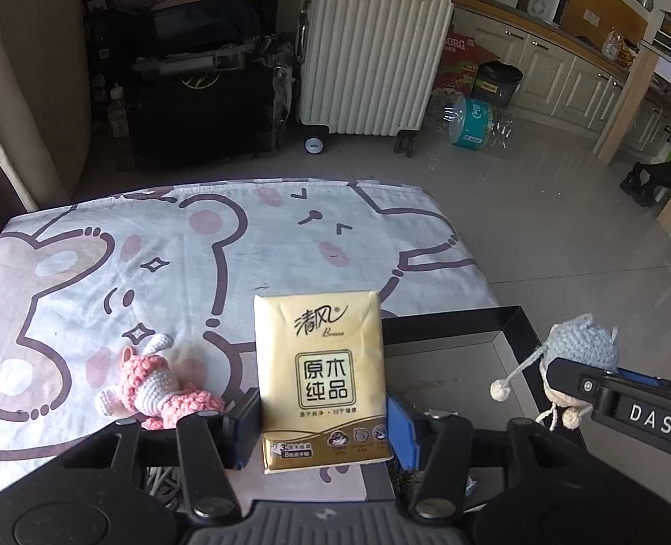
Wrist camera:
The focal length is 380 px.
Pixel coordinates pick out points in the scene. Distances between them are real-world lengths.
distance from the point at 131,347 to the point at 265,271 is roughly 177 mm
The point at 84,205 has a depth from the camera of 474 mm.
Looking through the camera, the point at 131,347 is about 335 mm away.
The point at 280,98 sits 831 mm from the camera.
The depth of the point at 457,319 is 359 mm.
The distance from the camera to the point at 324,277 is 444 mm.
